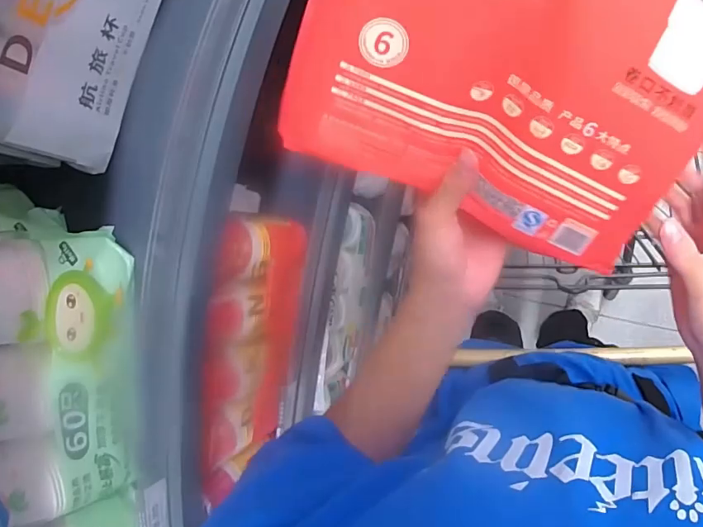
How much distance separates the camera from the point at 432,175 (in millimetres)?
351

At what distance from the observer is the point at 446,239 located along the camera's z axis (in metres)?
0.37

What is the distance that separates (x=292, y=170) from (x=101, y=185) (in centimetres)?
30.3

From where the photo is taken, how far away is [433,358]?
0.41m

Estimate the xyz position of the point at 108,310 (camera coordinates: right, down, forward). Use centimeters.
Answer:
(-19.9, 3.9, 37.5)

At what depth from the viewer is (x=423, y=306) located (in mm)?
392

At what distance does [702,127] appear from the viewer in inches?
10.41

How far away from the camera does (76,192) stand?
1.432ft

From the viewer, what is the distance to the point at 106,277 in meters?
0.37

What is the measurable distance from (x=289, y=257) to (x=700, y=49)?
0.51 metres

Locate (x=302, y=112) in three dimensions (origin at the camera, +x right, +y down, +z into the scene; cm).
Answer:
(-3.8, -10.3, 34.5)

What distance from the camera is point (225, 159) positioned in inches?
15.21

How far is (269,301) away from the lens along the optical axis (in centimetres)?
60.4

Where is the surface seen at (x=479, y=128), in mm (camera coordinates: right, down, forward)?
(81, -88, 316)
